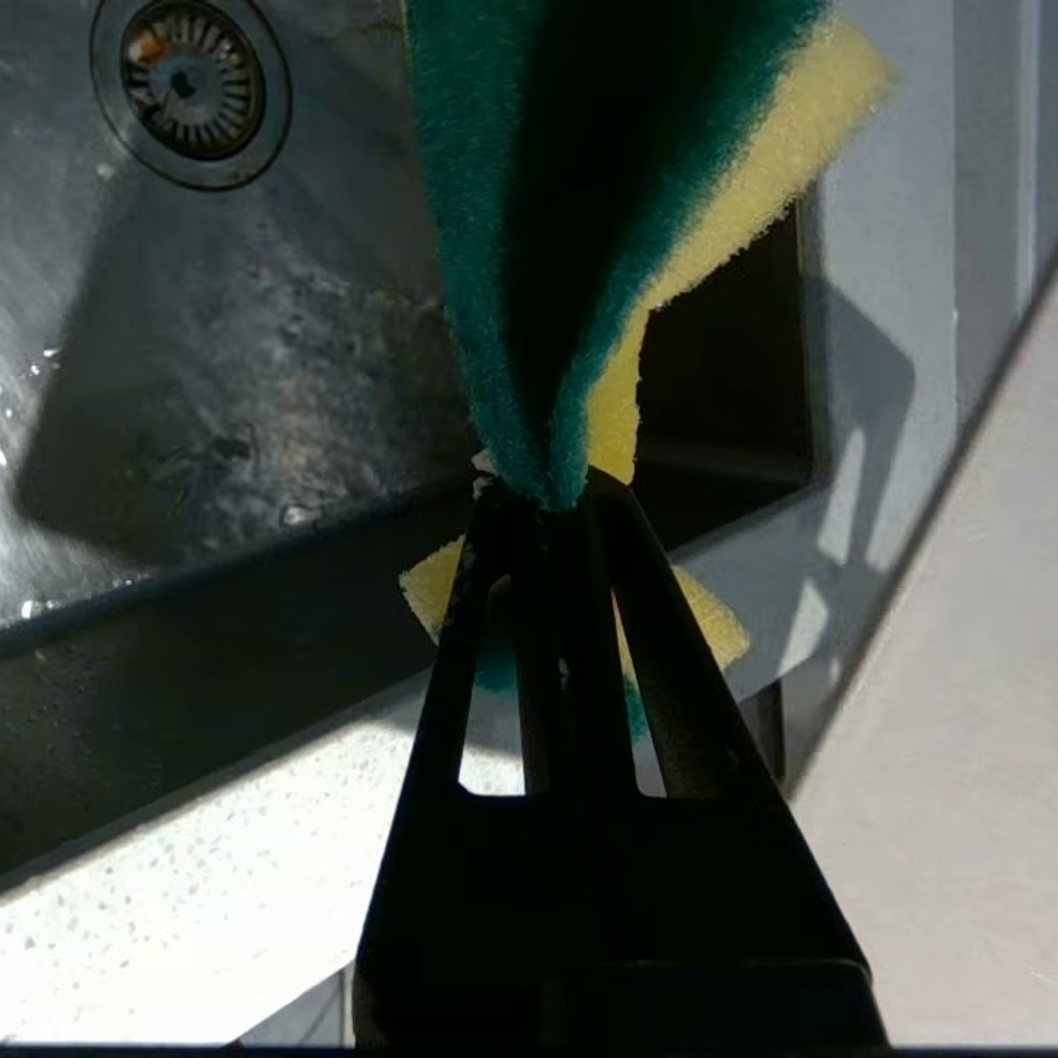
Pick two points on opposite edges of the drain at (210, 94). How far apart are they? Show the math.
Real span ≈ 11.0 cm
Edges: (97, 94), (288, 94)
Span in the image = 288 - 97 = 191 px
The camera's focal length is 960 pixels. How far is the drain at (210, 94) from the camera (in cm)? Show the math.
Distance from the camera = focal length * real span / span in the image = 960 * 11.0 / 191 = 55.3 cm
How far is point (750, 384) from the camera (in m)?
0.60
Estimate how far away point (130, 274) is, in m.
0.52
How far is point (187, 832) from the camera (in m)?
0.33
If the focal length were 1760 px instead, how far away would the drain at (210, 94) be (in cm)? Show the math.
Distance from the camera = focal length * real span / span in the image = 1760 * 11.0 / 191 = 101.4 cm
